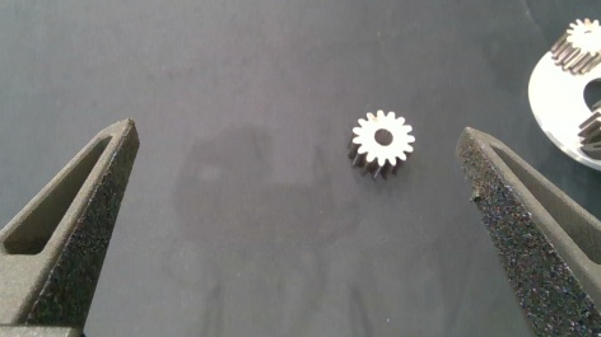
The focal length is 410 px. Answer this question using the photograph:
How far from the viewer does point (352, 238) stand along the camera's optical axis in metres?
0.345

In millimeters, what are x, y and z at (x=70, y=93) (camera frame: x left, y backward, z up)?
(222, -378, 73)

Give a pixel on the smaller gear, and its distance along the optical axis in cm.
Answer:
[381, 140], 35.8 cm

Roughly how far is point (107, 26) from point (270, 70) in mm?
180

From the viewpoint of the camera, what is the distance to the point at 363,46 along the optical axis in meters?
0.416

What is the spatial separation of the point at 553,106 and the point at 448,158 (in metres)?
0.113

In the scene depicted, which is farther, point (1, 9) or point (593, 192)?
point (1, 9)

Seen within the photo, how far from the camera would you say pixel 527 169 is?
0.352 feet

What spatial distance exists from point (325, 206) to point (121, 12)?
0.973ft

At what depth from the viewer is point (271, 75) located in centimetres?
39.7

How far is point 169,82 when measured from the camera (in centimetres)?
38.9

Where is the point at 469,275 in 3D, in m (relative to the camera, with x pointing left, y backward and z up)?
(-0.132, -0.341, -0.084)

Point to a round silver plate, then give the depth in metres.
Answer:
[557, 87], 0.403 metres

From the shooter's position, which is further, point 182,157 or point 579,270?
point 182,157

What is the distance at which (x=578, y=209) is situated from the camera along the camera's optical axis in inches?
3.80

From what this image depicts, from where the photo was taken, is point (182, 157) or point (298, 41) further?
point (298, 41)

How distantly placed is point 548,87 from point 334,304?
285mm

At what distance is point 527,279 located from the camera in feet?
0.317

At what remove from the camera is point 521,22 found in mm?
439
